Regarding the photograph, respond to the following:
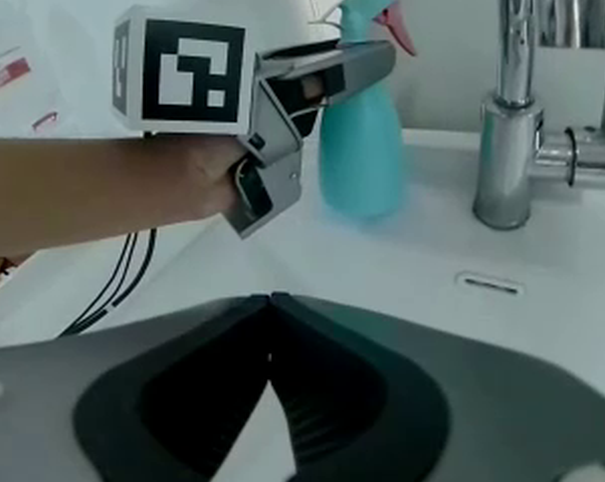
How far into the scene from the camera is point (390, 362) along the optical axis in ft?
0.26

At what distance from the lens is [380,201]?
285 mm

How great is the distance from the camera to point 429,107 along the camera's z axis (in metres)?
0.43

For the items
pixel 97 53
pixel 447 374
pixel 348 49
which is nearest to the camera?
pixel 447 374

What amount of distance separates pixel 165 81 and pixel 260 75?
5.4 cm

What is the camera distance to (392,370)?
7.7cm

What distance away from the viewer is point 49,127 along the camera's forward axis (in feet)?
2.67

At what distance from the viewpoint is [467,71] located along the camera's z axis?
1.157 ft

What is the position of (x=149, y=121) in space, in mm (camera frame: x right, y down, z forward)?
(-75, -55, 128)

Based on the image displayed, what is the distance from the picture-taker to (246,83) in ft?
0.45

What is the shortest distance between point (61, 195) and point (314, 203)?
0.836 ft

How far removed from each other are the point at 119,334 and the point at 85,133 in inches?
47.16

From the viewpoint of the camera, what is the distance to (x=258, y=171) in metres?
0.20

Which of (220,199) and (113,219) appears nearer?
(113,219)

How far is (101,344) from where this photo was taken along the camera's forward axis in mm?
75

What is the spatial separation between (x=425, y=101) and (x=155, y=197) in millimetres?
422

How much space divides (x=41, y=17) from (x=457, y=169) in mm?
1328

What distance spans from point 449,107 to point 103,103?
100.0 cm

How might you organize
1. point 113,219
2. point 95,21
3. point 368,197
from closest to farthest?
point 113,219 → point 368,197 → point 95,21

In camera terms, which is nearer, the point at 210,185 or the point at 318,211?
the point at 210,185

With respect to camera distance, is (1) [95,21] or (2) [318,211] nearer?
(2) [318,211]

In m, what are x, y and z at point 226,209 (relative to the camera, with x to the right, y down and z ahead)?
(-0.055, -0.021, 0.217)

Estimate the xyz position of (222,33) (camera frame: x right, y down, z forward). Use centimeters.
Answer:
(-3.8, -9.8, 11.9)
